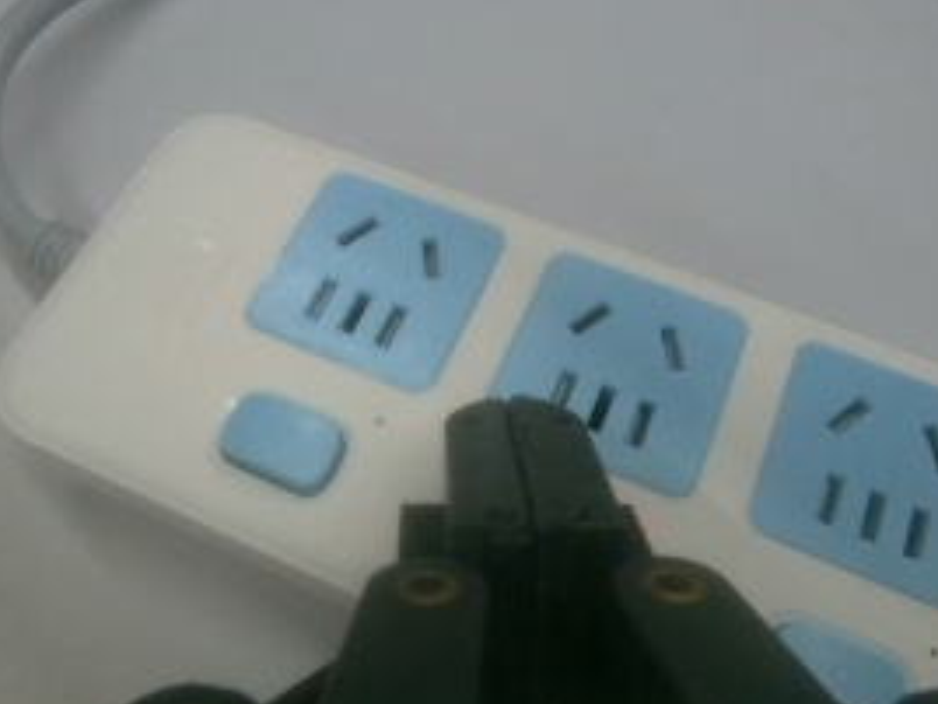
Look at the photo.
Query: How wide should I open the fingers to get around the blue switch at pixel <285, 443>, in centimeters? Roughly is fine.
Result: The breadth of the blue switch at pixel <285, 443> is about 1 centimeter.
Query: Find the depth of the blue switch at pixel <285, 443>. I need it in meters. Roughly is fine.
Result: From the viewpoint of this photo, the blue switch at pixel <285, 443> is 0.12 meters away.
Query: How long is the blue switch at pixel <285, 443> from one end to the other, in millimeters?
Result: Measured end to end, the blue switch at pixel <285, 443> is approximately 19 millimeters.
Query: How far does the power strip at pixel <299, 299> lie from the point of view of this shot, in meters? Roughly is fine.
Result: From where the picture was taken, the power strip at pixel <299, 299> is about 0.13 meters away.
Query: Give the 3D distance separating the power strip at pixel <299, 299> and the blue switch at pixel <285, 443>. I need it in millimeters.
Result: The 3D distance between the power strip at pixel <299, 299> and the blue switch at pixel <285, 443> comes to 26 millimeters.
